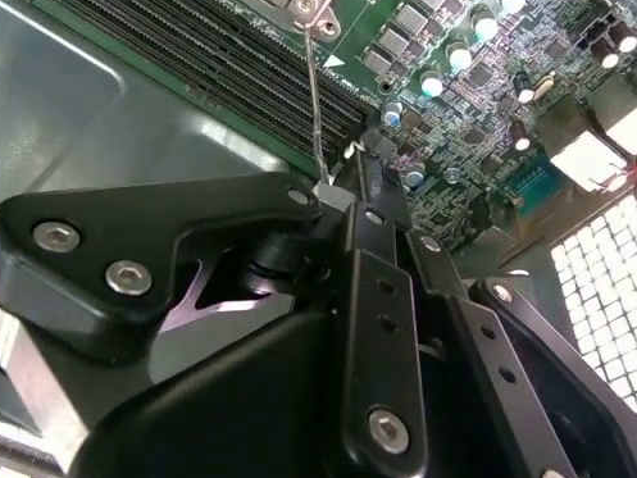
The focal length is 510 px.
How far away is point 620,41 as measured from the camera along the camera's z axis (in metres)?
0.166

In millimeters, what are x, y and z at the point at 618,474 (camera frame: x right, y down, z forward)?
(49, 38, 83)

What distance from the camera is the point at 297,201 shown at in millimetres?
111

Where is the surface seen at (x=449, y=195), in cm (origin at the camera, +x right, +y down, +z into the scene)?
(6.1, -2.0, 23.4)

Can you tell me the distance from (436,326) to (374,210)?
0.117 feet

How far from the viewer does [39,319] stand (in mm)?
70

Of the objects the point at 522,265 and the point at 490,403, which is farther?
the point at 522,265

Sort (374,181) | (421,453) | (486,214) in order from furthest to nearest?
1. (486,214)
2. (374,181)
3. (421,453)

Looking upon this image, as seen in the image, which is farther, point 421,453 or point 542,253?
point 542,253

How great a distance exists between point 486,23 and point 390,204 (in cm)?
8.6

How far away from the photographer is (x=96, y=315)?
6.7 centimetres

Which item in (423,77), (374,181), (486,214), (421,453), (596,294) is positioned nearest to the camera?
(421,453)

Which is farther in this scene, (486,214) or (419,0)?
(486,214)

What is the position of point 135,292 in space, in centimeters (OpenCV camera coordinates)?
(-2.5, 0.7, 7.1)

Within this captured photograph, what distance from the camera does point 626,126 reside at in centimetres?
17.1

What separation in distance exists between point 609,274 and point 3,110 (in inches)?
9.50

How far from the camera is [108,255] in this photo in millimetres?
74

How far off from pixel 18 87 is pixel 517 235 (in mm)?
215

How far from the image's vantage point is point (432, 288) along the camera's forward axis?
10.7 centimetres

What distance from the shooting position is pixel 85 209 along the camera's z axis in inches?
3.15

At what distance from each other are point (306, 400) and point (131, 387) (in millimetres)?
24

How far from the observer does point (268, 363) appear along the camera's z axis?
0.075m

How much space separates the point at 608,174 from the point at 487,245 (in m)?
0.056
